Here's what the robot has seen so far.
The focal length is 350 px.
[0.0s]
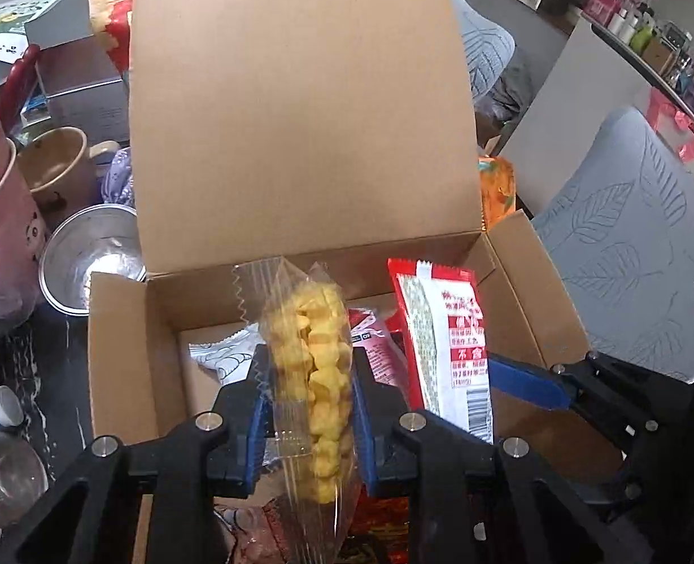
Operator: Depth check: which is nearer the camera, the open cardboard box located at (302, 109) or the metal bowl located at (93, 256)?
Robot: open cardboard box
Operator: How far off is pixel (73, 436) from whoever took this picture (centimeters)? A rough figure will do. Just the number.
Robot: 18
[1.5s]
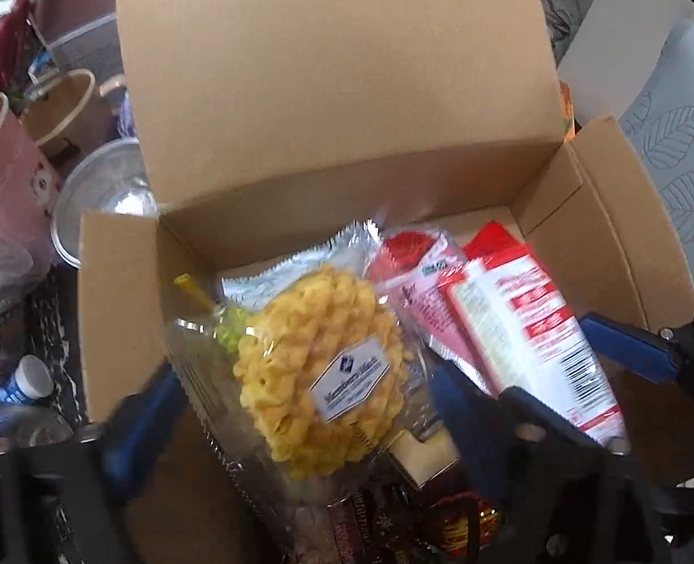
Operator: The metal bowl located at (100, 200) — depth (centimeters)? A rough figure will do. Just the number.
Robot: 20
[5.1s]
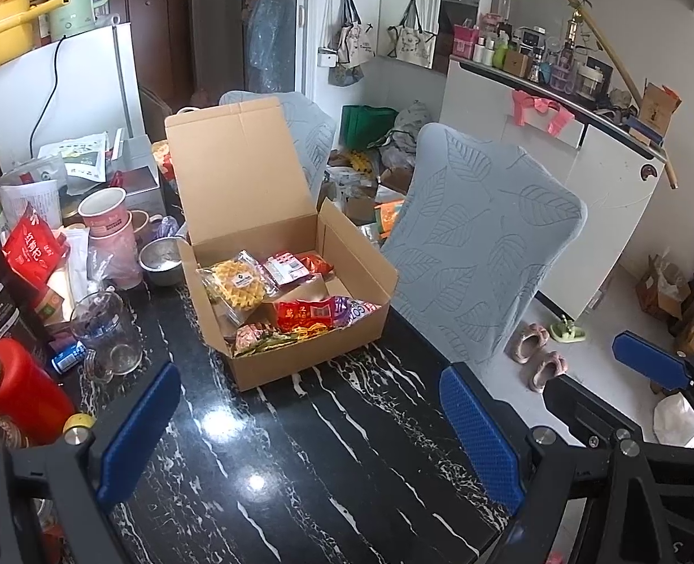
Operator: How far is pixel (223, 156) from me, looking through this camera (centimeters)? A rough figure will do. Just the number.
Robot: 55
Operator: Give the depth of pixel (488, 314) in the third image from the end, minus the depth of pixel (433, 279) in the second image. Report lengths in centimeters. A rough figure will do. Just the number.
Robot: 7
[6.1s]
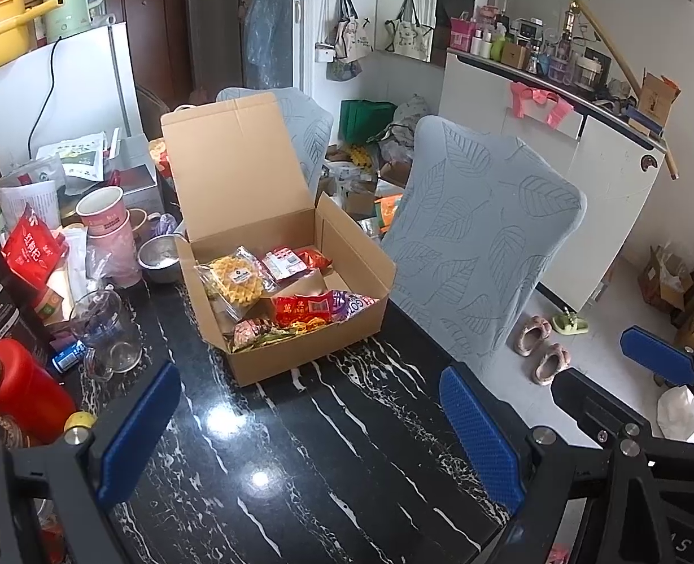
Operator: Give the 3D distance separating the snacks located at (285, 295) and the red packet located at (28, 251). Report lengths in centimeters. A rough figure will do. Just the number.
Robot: 47
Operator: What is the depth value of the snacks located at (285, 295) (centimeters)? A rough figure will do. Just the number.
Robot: 50
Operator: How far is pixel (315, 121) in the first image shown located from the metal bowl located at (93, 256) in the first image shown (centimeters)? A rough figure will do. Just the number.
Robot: 21
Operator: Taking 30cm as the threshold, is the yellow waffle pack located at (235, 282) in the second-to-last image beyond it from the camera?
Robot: Yes.
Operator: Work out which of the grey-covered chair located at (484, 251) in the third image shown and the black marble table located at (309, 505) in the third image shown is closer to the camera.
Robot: black marble table
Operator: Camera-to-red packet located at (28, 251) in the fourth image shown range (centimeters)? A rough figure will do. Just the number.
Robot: 41
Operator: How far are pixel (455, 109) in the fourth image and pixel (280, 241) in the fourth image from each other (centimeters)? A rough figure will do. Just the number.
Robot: 144
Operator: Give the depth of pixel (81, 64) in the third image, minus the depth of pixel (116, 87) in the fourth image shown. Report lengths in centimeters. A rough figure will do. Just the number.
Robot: -13
